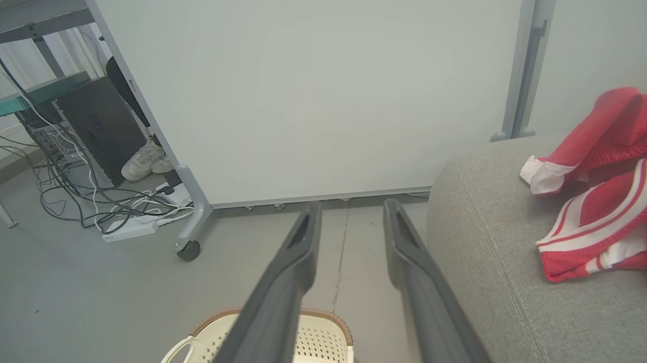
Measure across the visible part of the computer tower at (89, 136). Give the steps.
Real span ≈ 46.7 cm
Opposite edges: (61, 94), (121, 183)
Span in pixels = sqrt((121 - 61)^2 + (183 - 94)^2) = 107 px
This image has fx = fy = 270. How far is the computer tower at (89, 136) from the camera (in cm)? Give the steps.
Distance = focal length * real span / span in pixels = 270 * 46.7 / 107 = 117.8 cm
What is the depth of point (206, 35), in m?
0.637
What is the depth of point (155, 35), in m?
0.638
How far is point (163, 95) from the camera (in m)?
0.724
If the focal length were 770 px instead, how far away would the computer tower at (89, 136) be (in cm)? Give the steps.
Distance = focal length * real span / span in pixels = 770 * 46.7 / 107 = 336.1 cm
